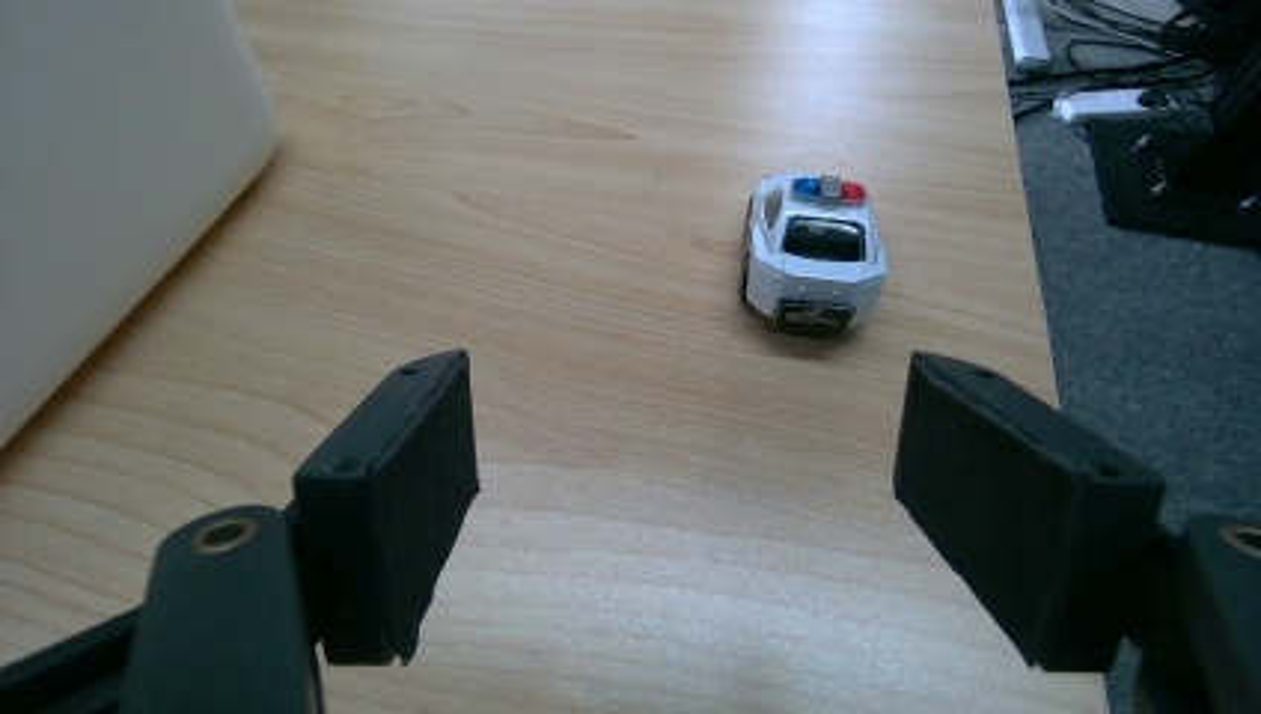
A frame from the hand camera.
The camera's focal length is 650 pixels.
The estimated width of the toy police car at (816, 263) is 3.9cm.
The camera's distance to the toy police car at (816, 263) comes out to 18.4cm.
